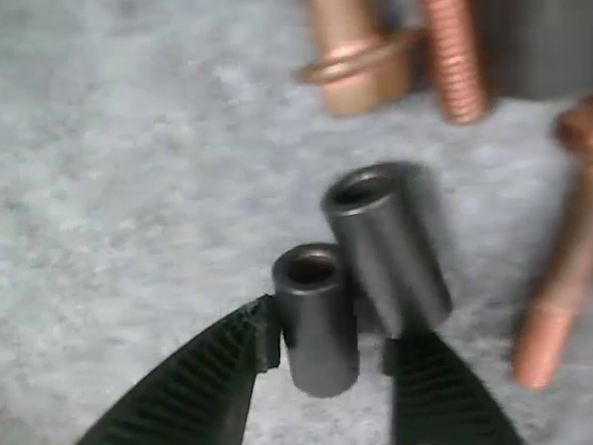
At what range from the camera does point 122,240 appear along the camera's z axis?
0.120 m

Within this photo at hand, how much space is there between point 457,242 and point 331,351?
0.037m

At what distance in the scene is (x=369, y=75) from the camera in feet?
0.255

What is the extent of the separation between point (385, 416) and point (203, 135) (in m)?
0.093

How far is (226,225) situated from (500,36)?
68mm

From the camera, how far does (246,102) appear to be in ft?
0.312

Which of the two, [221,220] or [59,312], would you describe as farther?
[59,312]

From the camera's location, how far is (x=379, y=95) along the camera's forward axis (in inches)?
3.15

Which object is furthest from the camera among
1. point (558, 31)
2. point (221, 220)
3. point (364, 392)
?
point (364, 392)

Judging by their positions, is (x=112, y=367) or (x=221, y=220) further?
(x=112, y=367)

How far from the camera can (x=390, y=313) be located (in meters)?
0.104

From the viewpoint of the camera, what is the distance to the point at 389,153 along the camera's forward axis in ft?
0.310

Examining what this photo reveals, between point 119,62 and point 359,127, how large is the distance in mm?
48

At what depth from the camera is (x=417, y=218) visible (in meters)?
0.099

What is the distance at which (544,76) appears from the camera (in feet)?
0.230

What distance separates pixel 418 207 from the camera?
0.326ft

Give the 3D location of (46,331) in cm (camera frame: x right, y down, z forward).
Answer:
(-7.3, 3.2, 14.4)

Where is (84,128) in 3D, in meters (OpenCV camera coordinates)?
(-0.045, -0.020, 0.106)

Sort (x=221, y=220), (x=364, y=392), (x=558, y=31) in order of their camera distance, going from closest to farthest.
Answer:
1. (x=558, y=31)
2. (x=221, y=220)
3. (x=364, y=392)

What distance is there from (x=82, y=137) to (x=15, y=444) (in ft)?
0.459

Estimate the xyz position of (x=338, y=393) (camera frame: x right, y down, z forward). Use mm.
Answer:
(10, 42, 117)

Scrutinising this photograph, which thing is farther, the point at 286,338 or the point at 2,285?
the point at 2,285

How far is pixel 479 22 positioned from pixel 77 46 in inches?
2.94
